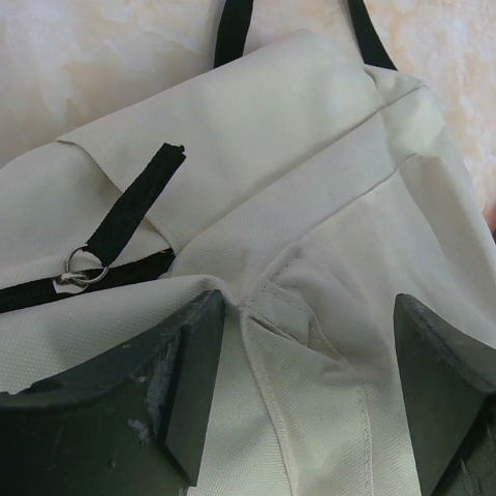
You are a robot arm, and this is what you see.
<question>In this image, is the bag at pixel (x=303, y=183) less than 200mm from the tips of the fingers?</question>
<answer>Yes</answer>
